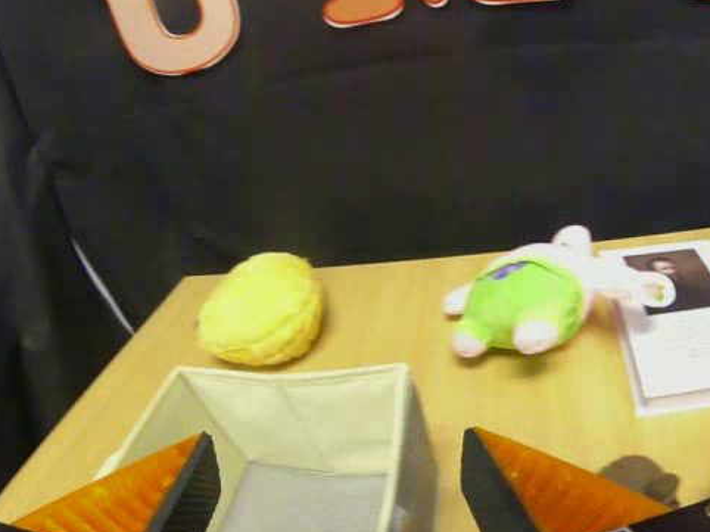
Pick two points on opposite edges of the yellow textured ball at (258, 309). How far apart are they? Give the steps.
Real span ~ 14.8 cm
Edges: (201, 309), (321, 309)
Apparent span = 321 - 201 = 120 px
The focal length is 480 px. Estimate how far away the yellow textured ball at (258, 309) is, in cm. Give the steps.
Distance from the camera = focal length * real span / apparent span = 480 * 14.8 / 120 = 59.2 cm
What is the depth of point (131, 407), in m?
0.56
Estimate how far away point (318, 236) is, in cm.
85.3
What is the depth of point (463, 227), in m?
0.76
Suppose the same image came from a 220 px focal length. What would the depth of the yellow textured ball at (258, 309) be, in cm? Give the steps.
Distance from the camera = focal length * real span / apparent span = 220 * 14.8 / 120 = 27.1 cm
